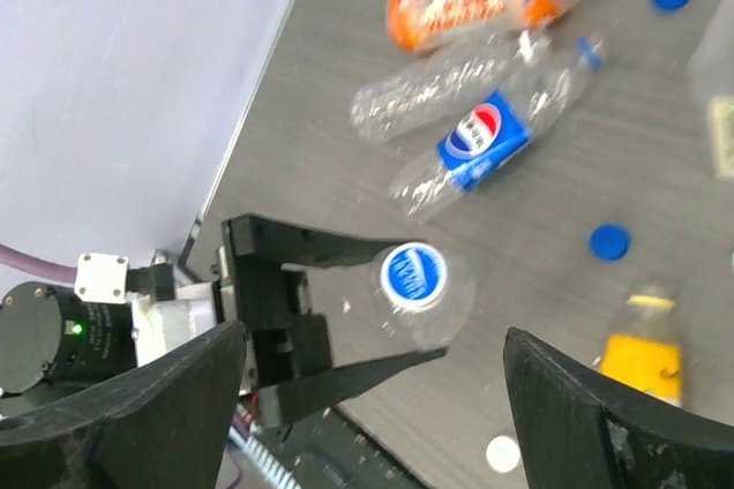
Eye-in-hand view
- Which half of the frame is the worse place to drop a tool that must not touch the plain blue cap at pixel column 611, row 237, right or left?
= right
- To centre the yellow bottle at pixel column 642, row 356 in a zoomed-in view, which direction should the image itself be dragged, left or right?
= left
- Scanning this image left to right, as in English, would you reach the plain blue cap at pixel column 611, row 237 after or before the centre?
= after
